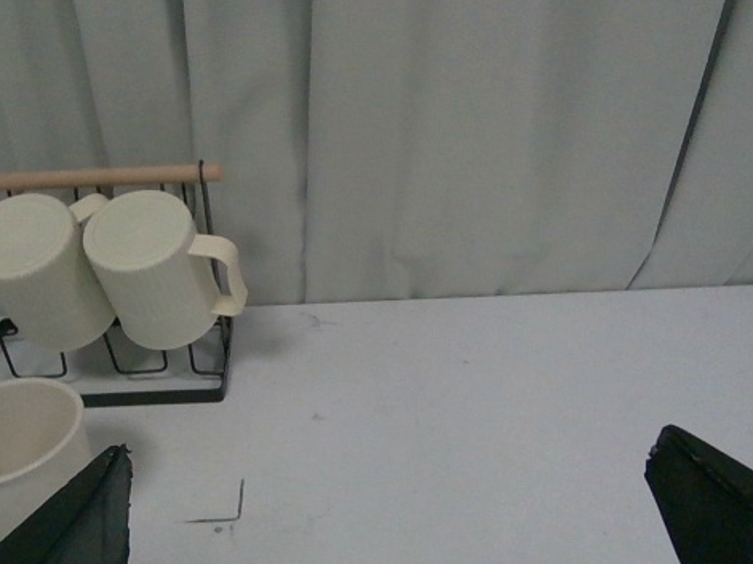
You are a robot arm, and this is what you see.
[request] how far from the cup at (8, 443) are the gripper tips right now
A) 64.6 cm B) 37.8 cm C) 110.4 cm D) 188.6 cm
[reply] B)
